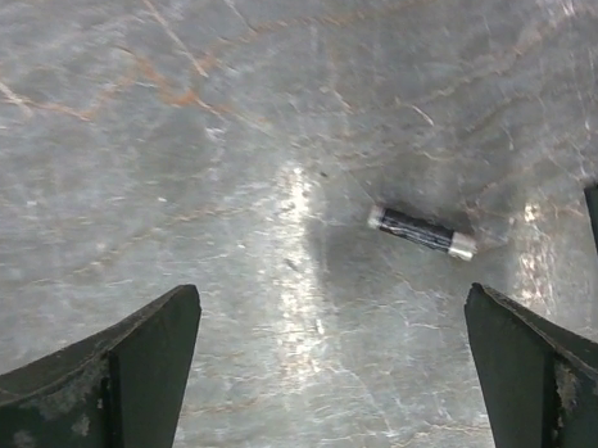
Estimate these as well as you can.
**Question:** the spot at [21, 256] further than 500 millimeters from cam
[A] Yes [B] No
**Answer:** [B]

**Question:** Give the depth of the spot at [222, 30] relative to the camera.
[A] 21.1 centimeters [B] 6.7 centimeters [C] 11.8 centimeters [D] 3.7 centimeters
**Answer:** [A]

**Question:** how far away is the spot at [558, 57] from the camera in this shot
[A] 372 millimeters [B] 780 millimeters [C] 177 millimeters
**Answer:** [C]

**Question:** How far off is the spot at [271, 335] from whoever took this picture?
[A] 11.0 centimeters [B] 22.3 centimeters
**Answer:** [B]

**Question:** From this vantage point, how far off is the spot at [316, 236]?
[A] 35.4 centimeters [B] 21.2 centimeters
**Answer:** [B]

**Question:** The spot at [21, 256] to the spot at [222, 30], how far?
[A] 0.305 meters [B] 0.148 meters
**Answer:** [B]

